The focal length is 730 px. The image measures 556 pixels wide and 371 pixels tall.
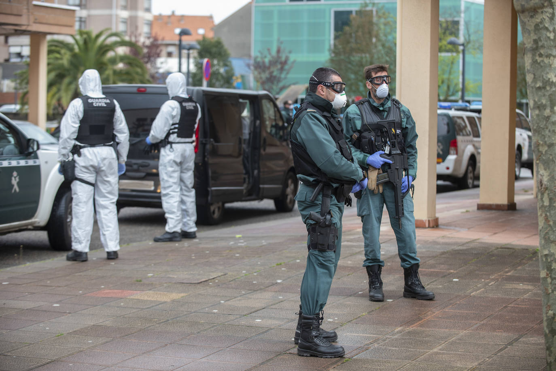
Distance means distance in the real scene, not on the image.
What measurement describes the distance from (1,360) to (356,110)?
3.21m

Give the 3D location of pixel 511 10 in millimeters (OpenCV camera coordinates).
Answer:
(3592, -2698, 11180)

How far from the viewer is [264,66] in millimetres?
54344

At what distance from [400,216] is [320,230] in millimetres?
1501

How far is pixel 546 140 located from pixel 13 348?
351cm

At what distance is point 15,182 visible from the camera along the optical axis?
8211 mm

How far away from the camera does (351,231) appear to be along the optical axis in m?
9.66

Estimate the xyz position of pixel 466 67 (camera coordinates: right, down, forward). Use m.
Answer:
(14.92, -9.34, 57.41)

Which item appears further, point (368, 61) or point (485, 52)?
point (368, 61)

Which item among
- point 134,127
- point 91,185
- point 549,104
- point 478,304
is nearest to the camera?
point 549,104

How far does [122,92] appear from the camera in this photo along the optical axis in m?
10.8

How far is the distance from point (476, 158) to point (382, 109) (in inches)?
509

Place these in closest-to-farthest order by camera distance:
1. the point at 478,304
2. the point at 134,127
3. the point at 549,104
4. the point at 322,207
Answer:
1. the point at 549,104
2. the point at 322,207
3. the point at 478,304
4. the point at 134,127

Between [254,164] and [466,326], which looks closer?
[466,326]

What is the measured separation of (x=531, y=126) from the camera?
3.72 meters

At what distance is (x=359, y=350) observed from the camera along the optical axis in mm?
4543

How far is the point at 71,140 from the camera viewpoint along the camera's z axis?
7.93 meters

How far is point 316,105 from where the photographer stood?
4.63 metres

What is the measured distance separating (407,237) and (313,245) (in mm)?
1601

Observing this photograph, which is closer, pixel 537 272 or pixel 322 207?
pixel 322 207

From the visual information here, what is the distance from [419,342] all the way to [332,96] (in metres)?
1.68

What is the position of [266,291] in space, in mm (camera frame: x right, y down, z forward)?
(-100, 922, 6289)

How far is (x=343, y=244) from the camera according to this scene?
866cm
